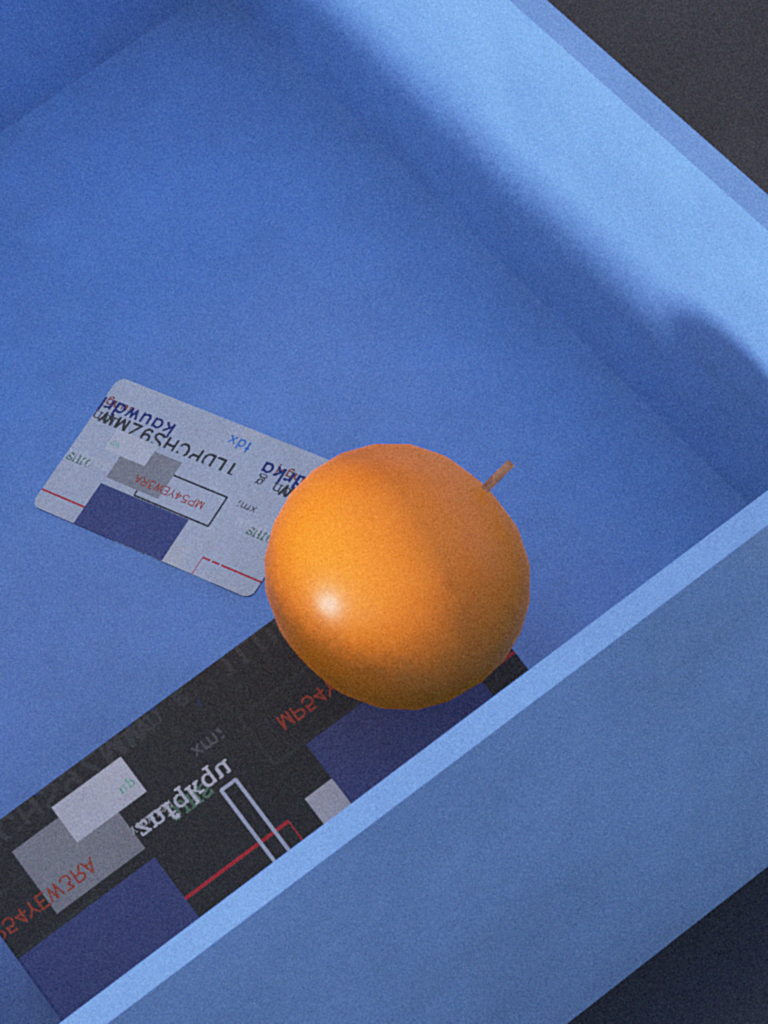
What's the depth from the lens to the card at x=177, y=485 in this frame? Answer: 869 mm.
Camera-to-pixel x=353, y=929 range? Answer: 637 mm.
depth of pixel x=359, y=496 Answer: 698 mm.
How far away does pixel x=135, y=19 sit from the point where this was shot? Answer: 968 mm.
